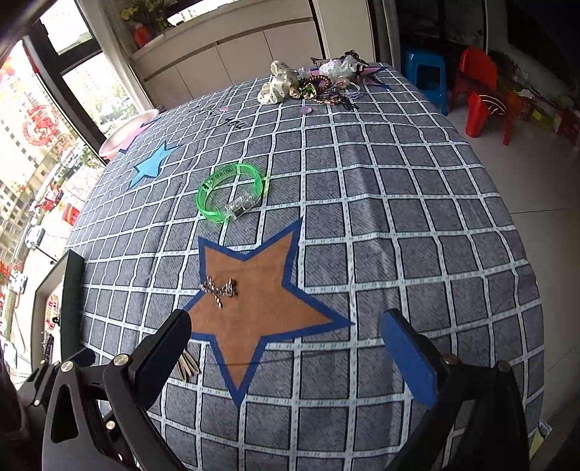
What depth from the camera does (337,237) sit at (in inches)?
7.29

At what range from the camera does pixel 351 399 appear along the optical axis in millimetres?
117

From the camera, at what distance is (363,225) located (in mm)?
184

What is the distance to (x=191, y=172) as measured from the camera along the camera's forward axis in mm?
281

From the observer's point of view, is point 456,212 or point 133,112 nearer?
point 456,212

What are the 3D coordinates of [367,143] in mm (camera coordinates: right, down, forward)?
(92, -110, 241)

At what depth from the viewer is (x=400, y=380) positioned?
4.53 inches

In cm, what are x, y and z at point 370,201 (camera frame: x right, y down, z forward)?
(7.3, -3.1, 19.5)

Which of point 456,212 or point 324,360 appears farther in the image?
point 456,212

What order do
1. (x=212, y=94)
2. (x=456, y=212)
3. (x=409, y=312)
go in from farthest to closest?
(x=212, y=94), (x=456, y=212), (x=409, y=312)

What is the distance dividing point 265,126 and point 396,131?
18.5 centimetres

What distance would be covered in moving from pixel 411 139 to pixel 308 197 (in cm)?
15.9

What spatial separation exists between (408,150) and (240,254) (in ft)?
0.72

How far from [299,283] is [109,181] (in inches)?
19.75

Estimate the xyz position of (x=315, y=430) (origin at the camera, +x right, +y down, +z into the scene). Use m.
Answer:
(0.018, 0.130, 0.109)

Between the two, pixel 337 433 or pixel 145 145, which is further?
pixel 145 145

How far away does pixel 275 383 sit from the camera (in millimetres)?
133

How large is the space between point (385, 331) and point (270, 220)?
144mm

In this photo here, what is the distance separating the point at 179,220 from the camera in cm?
24.1

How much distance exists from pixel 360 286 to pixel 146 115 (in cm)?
139.0

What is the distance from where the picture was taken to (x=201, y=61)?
97.3 cm

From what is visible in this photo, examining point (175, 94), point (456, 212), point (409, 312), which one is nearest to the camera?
point (409, 312)

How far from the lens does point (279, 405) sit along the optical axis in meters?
0.12
